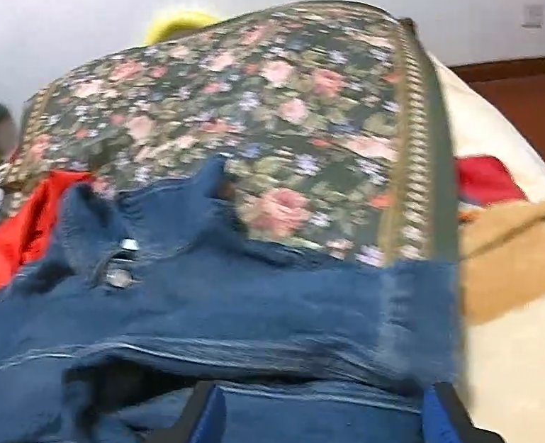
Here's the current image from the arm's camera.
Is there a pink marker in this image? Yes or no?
no
is the camera less than 49cm away from the surface at x=540, y=135
Yes or no?
no
What's the straight distance from the surface at x=492, y=33 over to the surface at x=64, y=272?
161.5cm
Which sits in front relative to the camera, the sleeve at x=263, y=311 or the surface at x=196, y=182?
the sleeve at x=263, y=311
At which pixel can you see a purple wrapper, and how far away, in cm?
This image doesn't seem to have a purple wrapper in it.
